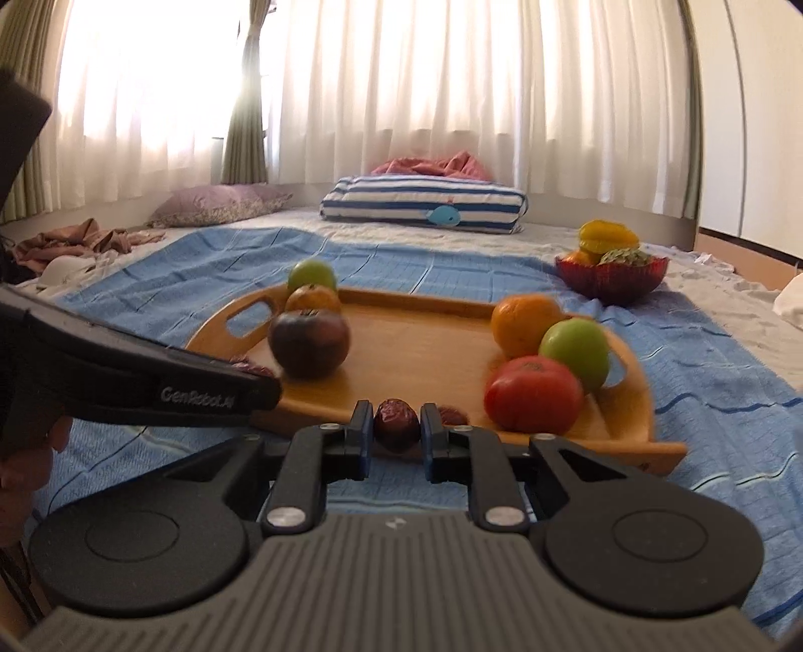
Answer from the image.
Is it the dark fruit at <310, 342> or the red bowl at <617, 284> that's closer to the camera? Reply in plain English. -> Looks like the dark fruit.
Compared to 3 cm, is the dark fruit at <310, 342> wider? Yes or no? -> Yes.
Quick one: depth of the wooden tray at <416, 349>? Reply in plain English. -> The depth is 33.6 cm.
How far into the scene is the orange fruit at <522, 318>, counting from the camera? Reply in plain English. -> About 29.7 cm.
